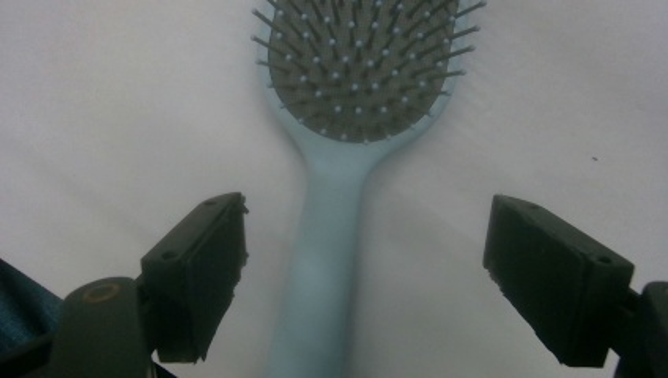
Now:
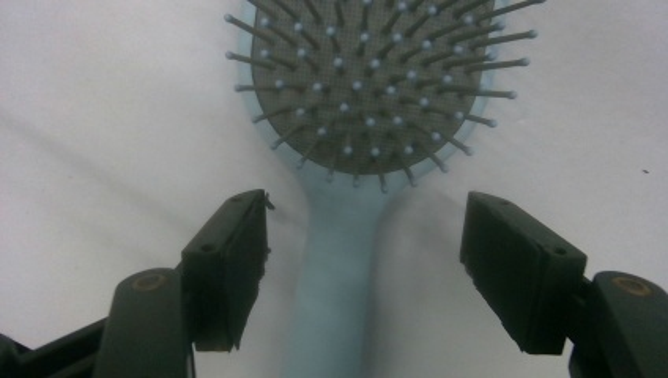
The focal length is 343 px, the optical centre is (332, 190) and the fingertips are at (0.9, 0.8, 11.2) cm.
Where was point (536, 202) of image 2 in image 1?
[504, 182]
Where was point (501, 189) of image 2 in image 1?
[475, 170]
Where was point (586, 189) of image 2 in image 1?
[546, 172]
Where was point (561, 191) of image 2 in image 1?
[524, 173]
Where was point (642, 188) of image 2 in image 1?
[593, 173]
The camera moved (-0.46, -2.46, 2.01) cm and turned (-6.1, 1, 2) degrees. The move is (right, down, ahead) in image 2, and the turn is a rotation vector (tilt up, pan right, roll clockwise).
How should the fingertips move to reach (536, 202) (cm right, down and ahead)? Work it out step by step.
In image 1: (504, 182)
Lens distortion: small
Corrected for the turn = (504, 182) rotated by (6.1, -1, -2) degrees = (497, 140)
Parallax in y = 140 - 202 = -62 px
Pixels from centre = 140 - 190 = -50 px
Depth = (focal length * move down - pixels from centre * move ahead) / parallax = (343 * (-2.46) - (-50) * 2.01) / (-62) = (-843.78 - (-100.5)) / (-62) = -743.28 / (-62) = 12.0 cm
Right of the camera = (x - centre x) * depth / focal length = (536 - 332) * 12.0 / 343 = 7.1 cm
Down from the camera = (y - centre y) * depth / focal length = (202 - 190) * 12.0 / 343 = 0.4 cm
From the fingertips = (right, down, depth) - fingertips = (7.1, 0.4, 12.0) - (0.9, 0.8, 11.2) = (6.2, -0.4, 0.8) cm
Would closing now pinch that exact spot? no
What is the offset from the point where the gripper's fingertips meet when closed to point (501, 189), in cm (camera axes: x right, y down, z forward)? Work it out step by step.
In image 1: (475, 170)
Lens distortion: small
Corrected for the turn = (475, 170) rotated by (6.1, -1, -2) degrees = (468, 128)
Parallax in y = 128 - 189 = -61 px
Pixels from centre = 128 - 190 = -62 px
Depth = (focal length * move down - pixels from centre * move ahead) / parallax = (343 * (-2.46) - (-62) * 2.01) / (-61) = (-843.78 - (-124.62)) / (-61) = -719.16 / (-61) = 11.8 cm
Right of the camera = (x - centre x) * depth / focal length = (501 - 332) * 11.8 / 343 = 5.8 cm
Down from the camera = (y - centre y) * depth / focal length = (189 - 190) * 11.8 / 343 = 0.0 cm
From the fingertips = (right, down, depth) - fingertips = (5.8, 0.0, 11.8) - (0.9, 0.8, 11.2) = (4.9, -0.8, 0.6) cm
Would closing now pinch that exact spot? maybe
